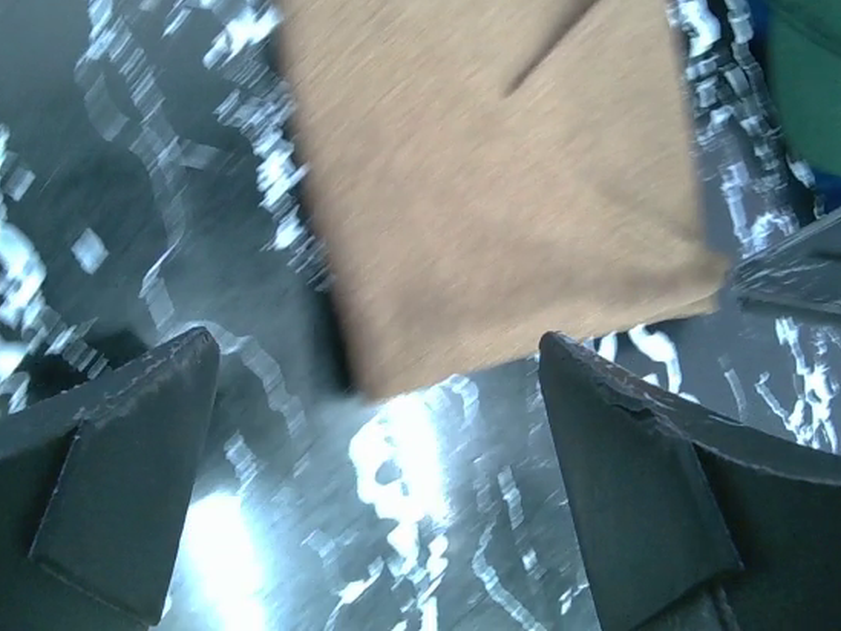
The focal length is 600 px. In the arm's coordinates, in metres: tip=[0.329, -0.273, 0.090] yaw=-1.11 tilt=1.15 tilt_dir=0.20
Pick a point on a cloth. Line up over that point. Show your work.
Cloth: pixel (481, 55)
Spot straight below the gripper: (274, 360)
Gap right in the picture: about 0.090 m
Gap up in the picture: about 0.145 m
Picture right, in the arm's axes = (cos(yaw), sin(yaw)) = (cos(-1.11), sin(-1.11)) = (0.445, -0.896)
Picture up, in the arm's axes = (-sin(yaw), cos(yaw)) = (0.896, 0.445)
Move = gap right * picture right + gap up * picture up = 0.090 * (0.445, -0.896) + 0.145 * (0.896, 0.445) = (0.170, -0.016) m
Target = tip + move = (0.329, -0.273) + (0.170, -0.016) = (0.499, -0.289) m
Length of the move = sqrt(0.170^2 + (-0.016)^2) = 0.171 m
Lined up before the move (within 0.02 m)? 0.171 >= 0.02, so no
